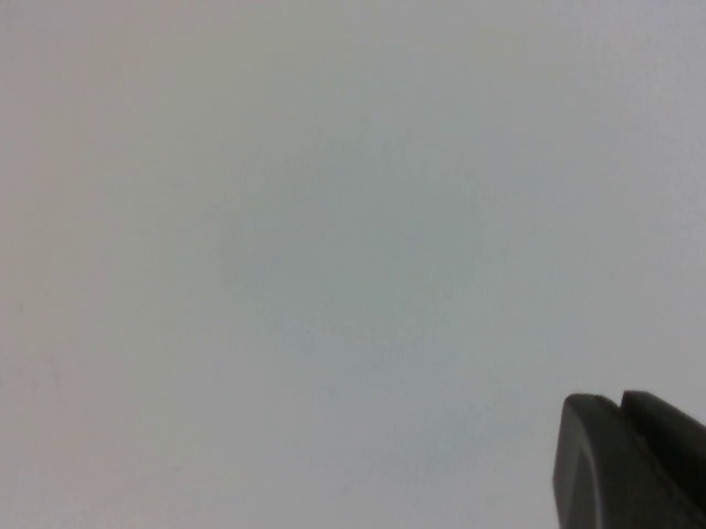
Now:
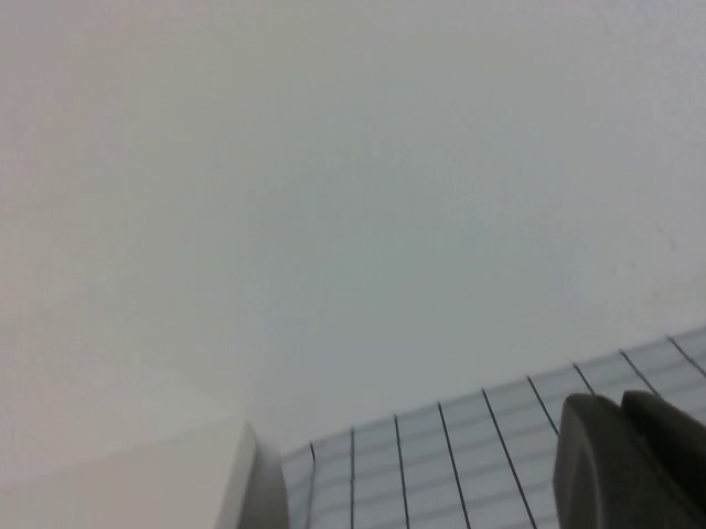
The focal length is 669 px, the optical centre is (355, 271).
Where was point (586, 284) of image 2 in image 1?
hidden
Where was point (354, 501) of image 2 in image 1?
out of view
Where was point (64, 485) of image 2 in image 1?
out of view
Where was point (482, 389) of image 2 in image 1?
out of view
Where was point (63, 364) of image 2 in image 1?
out of view
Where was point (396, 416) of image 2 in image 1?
out of view
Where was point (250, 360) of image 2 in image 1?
out of view
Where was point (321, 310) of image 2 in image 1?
out of view
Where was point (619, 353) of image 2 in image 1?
out of view
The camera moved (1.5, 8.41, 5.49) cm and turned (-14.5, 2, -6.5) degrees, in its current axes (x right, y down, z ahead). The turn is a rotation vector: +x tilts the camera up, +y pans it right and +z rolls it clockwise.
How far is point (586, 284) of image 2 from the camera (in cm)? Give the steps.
Match in image 1: hidden, so can't triangulate
Depth ≈ 73.2 cm
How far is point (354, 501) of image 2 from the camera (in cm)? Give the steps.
Match in image 1: out of view, so can't triangulate
Depth ≈ 66.8 cm
